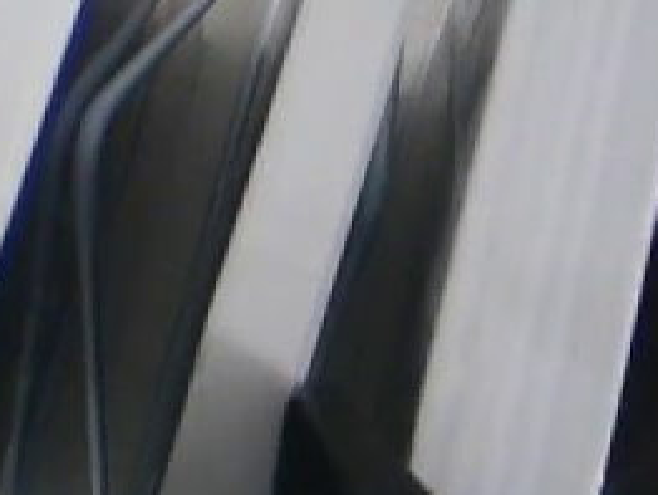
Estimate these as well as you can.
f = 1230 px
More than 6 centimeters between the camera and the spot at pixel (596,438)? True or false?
true
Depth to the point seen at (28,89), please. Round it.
Maybe 13 centimeters.
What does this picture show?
A blurry close-up of pale, slab-like objects that look like the page edges of books, slanting across the frame with dark gaps between them.
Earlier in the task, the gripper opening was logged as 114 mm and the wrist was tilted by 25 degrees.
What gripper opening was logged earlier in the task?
114 mm
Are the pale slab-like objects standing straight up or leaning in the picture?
leaning
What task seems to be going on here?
The gripper seems to be reaching in among closely spaced items, perhaps to take one out or put one in.
